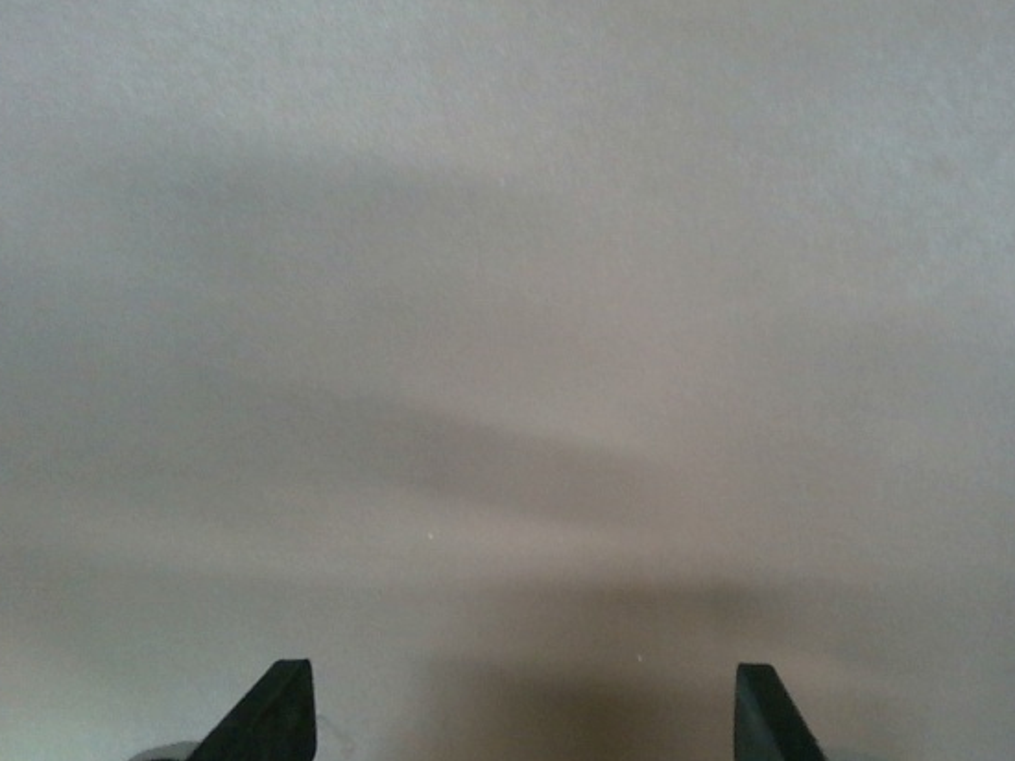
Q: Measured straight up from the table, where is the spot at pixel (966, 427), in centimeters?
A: 0.0 cm.
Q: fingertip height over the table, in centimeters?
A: 11.1 cm.
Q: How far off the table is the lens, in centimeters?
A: 24.3 cm.
